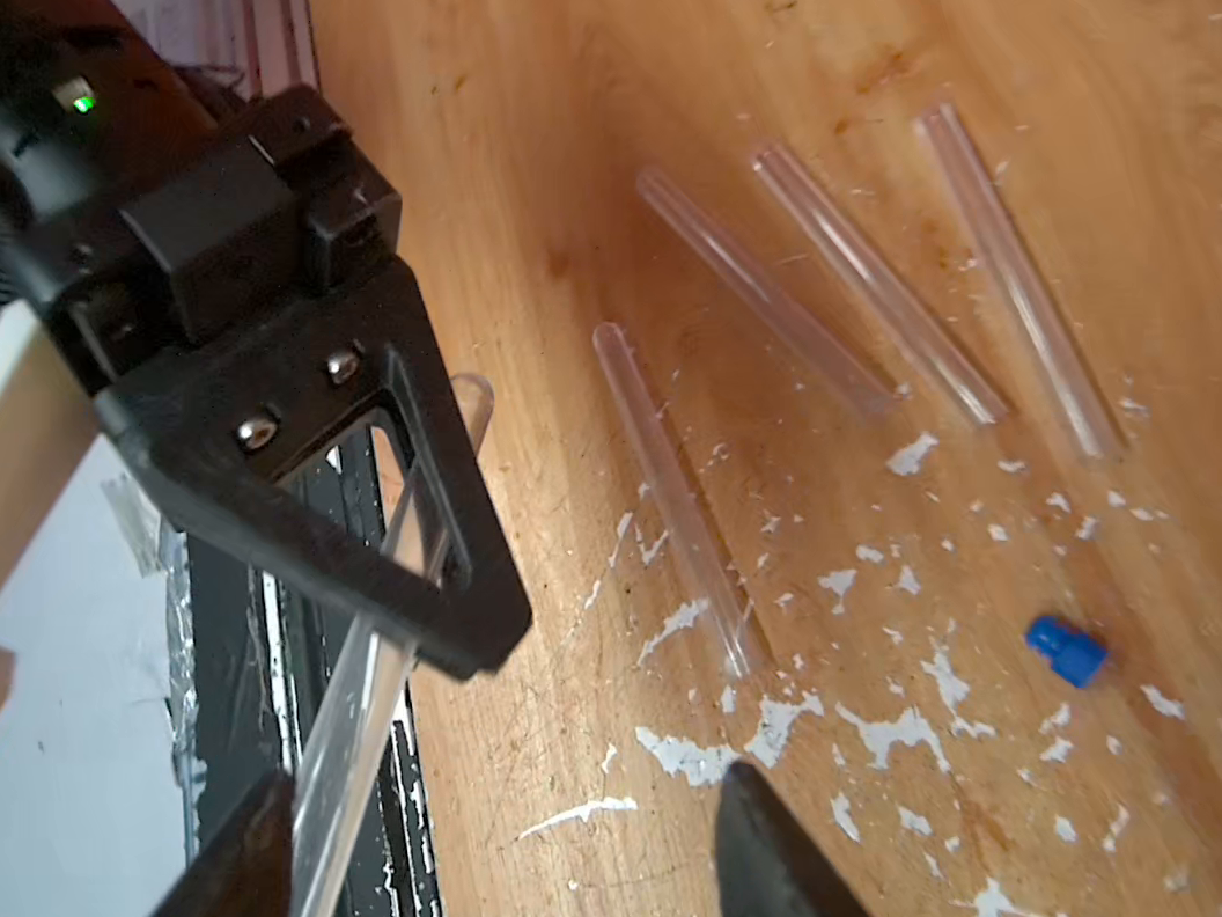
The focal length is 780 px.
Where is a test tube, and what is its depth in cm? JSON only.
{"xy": [929, 347], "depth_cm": 31.4}
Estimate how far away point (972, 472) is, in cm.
29.5
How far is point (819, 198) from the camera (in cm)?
35.0
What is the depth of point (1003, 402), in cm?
29.8
